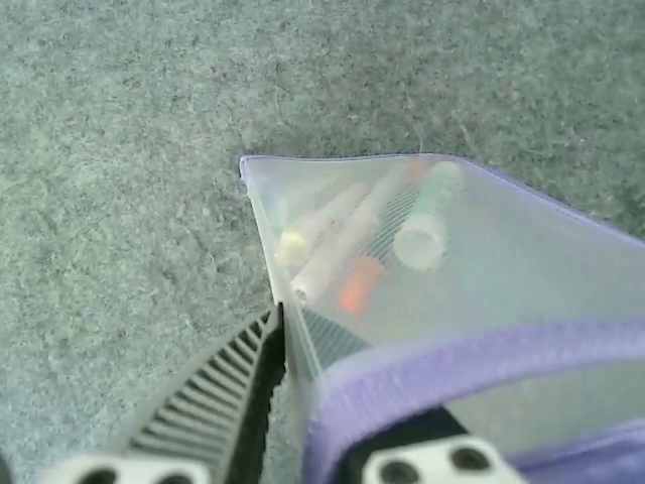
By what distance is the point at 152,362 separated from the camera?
0.898 feet

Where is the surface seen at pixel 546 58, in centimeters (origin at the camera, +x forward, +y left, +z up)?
(28.4, -14.0, 11.4)

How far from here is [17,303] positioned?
0.27 m

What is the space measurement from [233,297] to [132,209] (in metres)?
0.08

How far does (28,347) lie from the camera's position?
0.27m

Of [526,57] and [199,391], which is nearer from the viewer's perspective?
[199,391]

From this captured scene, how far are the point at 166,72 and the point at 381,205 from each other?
0.15 meters

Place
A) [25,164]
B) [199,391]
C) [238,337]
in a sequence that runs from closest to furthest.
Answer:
[199,391] < [238,337] < [25,164]

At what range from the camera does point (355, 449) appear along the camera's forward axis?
0.270ft

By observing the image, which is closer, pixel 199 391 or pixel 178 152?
pixel 199 391

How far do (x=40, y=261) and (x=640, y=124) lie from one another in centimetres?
37.7

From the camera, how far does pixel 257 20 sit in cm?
27.7

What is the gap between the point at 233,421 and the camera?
8.6 cm

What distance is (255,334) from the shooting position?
120 mm

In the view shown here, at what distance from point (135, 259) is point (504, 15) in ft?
0.89

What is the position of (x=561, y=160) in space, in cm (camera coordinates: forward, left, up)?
(28.4, -15.0, 5.1)

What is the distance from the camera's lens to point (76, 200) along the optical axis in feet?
0.89

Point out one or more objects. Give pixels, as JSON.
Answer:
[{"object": "pouch", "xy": [454, 262]}]
